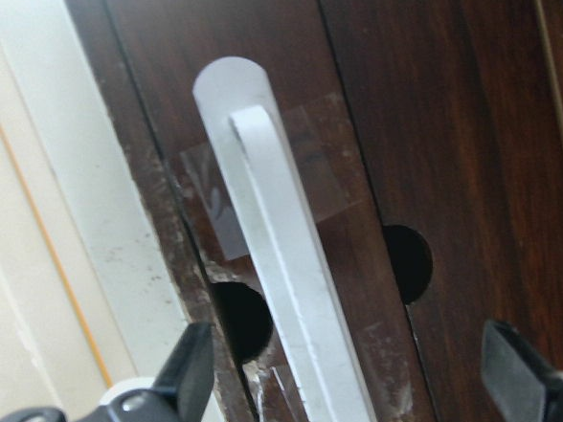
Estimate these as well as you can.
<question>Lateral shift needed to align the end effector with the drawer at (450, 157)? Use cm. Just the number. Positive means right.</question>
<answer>4.9</answer>
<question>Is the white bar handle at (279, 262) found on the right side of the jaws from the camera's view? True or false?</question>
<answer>false</answer>
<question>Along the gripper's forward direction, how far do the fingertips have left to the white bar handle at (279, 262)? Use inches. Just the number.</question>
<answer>0.4</answer>
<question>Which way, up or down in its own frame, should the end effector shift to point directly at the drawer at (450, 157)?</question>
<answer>up</answer>
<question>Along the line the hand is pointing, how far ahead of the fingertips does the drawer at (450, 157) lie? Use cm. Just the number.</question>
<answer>5.6</answer>
